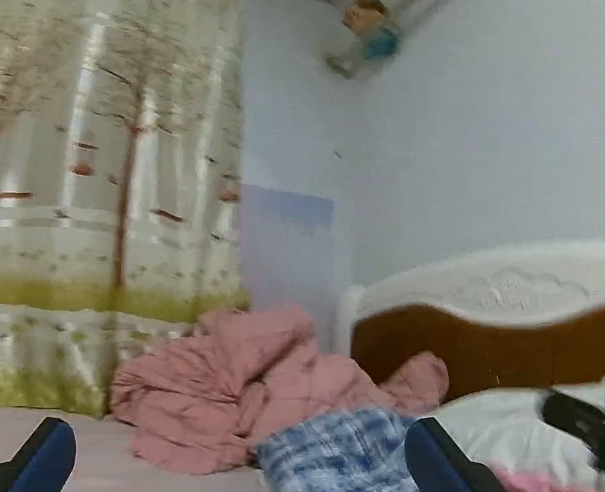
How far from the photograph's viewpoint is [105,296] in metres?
1.061

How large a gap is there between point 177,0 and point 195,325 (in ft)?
4.438

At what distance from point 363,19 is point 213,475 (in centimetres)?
175.3

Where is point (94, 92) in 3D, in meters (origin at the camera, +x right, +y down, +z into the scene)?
(-0.647, -0.527, 1.092)

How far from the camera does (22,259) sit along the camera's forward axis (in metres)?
0.953

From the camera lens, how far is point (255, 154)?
1482 mm

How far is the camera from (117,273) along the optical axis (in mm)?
1116

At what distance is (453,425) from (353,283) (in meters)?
1.059

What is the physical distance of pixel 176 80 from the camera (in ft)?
4.441

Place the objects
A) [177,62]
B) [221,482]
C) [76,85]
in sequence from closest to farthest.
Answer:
[221,482] < [76,85] < [177,62]

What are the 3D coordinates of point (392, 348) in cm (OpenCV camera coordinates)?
(30.0, 32.2, 123.6)

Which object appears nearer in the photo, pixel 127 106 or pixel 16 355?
pixel 16 355

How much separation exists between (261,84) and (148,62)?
47.6 cm

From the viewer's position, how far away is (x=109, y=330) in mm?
1059

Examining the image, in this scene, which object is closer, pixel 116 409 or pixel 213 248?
pixel 116 409

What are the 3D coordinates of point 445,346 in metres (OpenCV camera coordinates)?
(0.413, 0.269, 1.053)

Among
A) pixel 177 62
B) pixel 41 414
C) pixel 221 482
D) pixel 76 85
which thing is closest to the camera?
pixel 221 482

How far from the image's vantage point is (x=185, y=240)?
125.3 centimetres

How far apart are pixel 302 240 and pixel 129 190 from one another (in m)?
0.668

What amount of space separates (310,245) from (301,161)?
13.54 inches

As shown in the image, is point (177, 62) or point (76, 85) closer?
point (76, 85)

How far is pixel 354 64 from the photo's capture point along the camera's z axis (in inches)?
68.60

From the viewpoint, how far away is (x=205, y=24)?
145.9 centimetres
